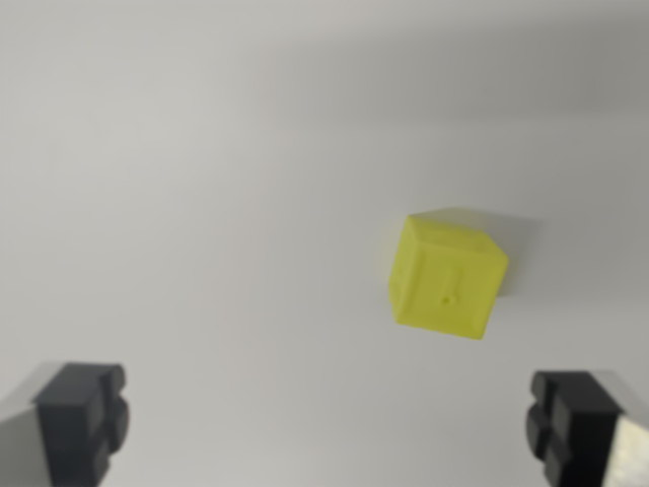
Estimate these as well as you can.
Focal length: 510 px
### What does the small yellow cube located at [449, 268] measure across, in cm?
6.6 cm

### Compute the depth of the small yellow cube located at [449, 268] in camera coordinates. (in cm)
29.8 cm

